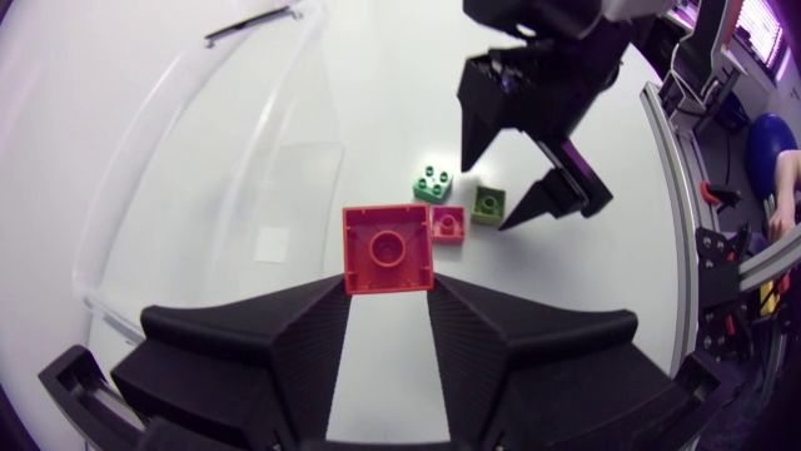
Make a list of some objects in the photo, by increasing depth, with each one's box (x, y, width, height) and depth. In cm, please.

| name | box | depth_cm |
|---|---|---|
| green toy block | [471, 187, 35, 40] | 26.9 |
| green toy block | [413, 165, 40, 39] | 27.8 |
| clear plastic container | [74, 0, 270, 336] | 34.8 |

